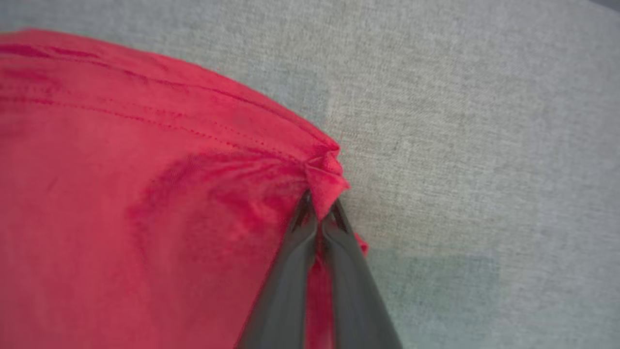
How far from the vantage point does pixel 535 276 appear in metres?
0.098

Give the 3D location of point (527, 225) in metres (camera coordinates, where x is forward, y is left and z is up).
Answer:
(0.101, -0.095, -0.022)

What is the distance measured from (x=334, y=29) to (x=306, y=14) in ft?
0.048

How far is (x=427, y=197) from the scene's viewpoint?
0.098 m

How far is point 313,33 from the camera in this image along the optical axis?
101 mm

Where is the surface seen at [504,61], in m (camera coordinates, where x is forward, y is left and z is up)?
(0.099, -0.084, 0.049)

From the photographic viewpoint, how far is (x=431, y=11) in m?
0.102

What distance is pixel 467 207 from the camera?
0.097 meters

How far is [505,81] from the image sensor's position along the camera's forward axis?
99 millimetres

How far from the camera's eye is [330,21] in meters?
0.103

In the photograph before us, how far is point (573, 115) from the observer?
0.334 ft

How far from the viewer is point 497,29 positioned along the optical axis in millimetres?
101

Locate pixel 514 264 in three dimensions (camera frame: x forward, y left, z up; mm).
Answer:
(101, -90, -39)

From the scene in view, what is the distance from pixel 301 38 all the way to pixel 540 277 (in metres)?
0.144
